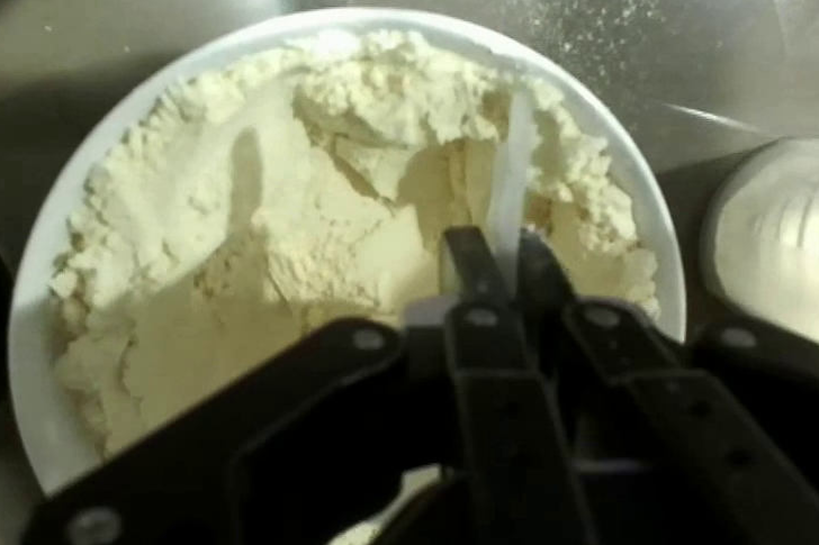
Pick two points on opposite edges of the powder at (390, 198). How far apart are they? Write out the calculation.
True span ≈ 13.2 cm
Edge pixels: (51, 285), (604, 144)
Apparent span = sqrt((604 - 51)^2 + (285 - 144)^2) = 571 px
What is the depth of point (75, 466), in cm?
19.2
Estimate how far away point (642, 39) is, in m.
0.265
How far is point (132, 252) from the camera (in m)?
0.188
